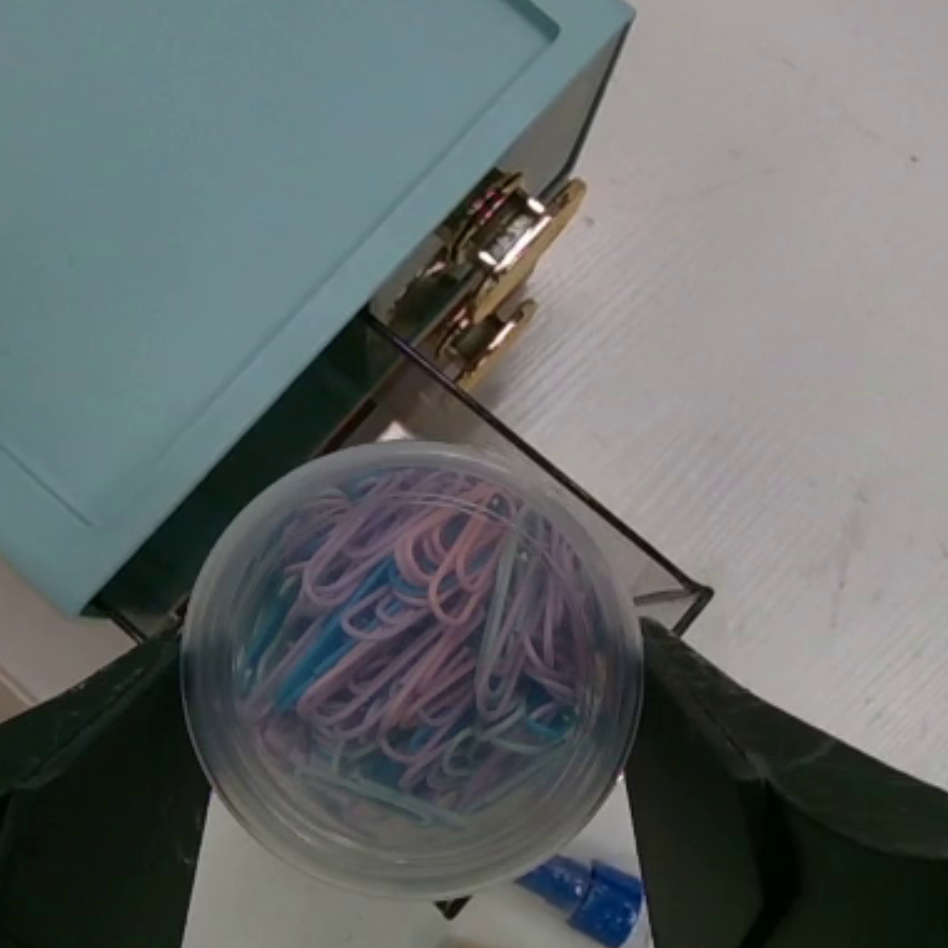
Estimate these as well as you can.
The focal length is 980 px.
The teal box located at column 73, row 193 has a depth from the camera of 18.3 centimeters.
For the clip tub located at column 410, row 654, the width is 6.2 centimeters.
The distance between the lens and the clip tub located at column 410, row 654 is 12.8 centimeters.
